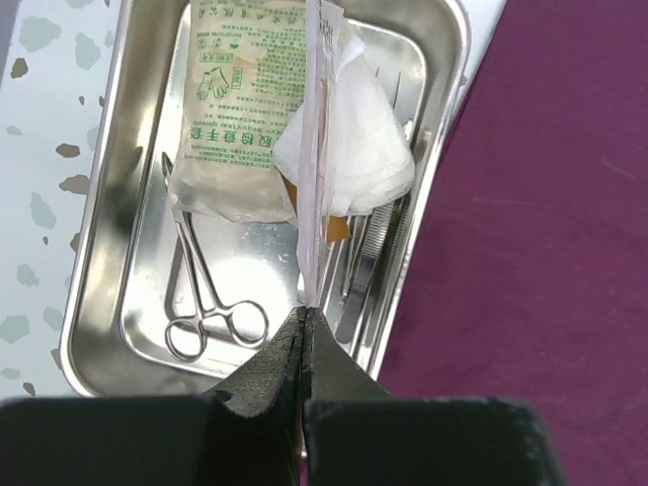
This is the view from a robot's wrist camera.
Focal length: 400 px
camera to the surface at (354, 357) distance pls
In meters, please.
0.232 meters.
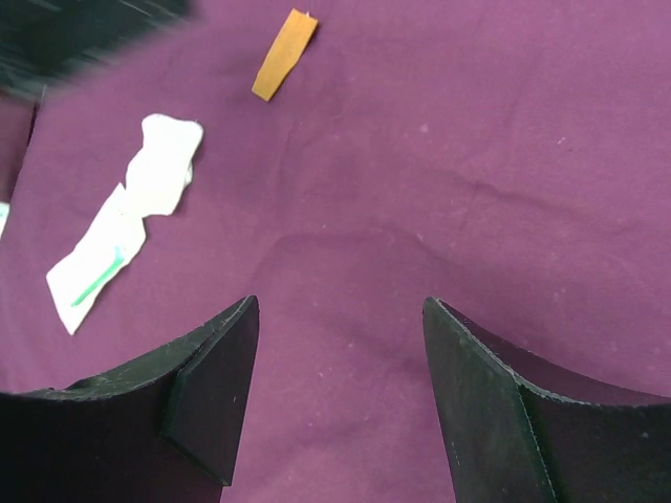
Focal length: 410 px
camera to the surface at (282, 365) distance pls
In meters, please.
0.244 meters.
